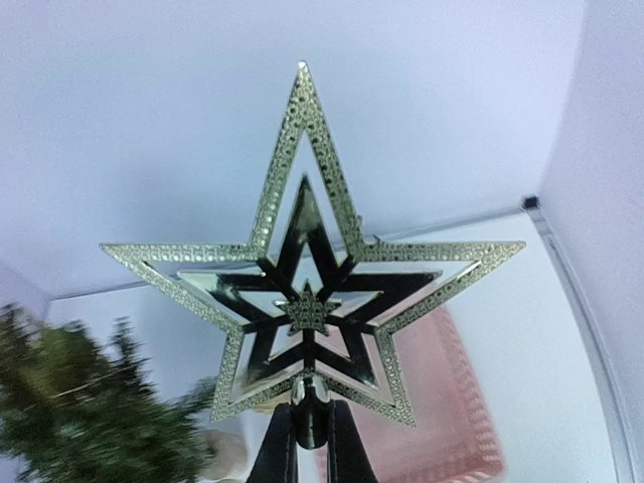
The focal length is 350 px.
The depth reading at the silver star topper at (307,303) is 11 cm.
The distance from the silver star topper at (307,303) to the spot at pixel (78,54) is 41 cm.
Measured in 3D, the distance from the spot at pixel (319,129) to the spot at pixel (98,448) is 25 cm.
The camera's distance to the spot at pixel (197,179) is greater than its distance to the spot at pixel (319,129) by 40 cm.
